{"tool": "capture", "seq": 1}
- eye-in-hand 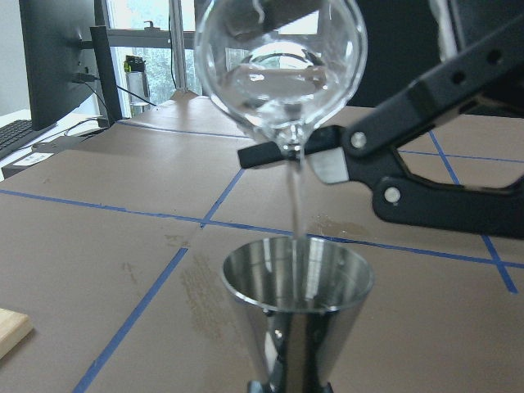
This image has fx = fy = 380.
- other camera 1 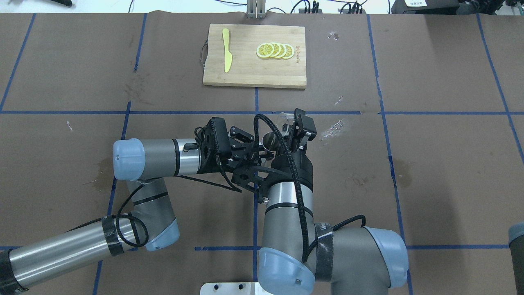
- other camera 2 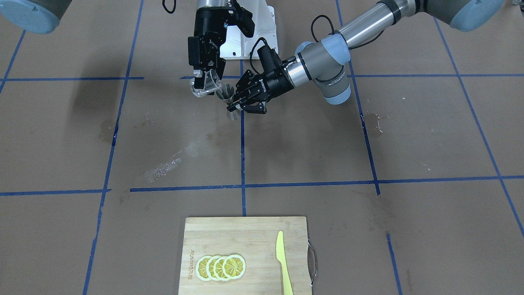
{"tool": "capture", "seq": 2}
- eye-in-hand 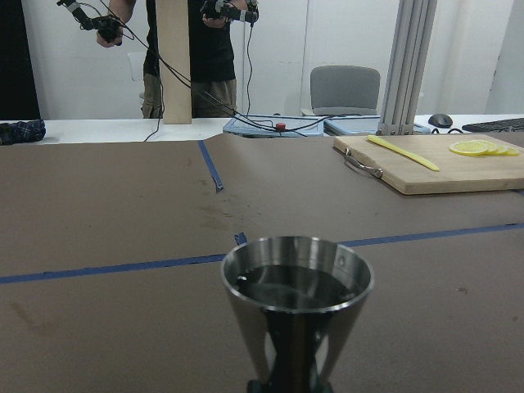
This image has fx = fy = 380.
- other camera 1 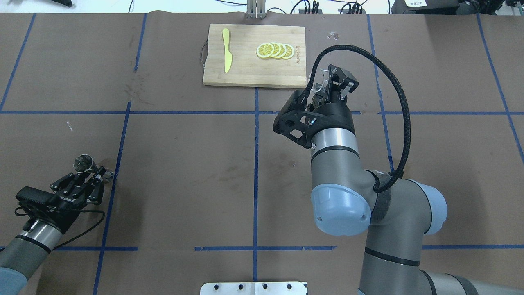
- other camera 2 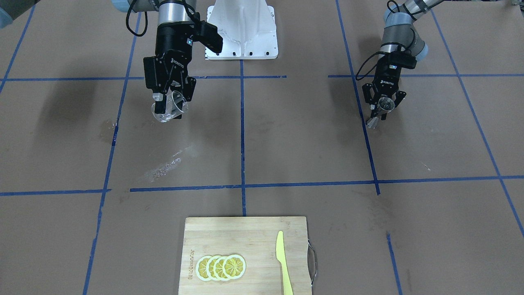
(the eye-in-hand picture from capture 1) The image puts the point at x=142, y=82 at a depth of 126.2 cm.
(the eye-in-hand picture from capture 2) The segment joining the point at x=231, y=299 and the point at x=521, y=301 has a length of 26.8 cm.
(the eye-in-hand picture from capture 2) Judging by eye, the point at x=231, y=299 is 15.0 cm from the camera.
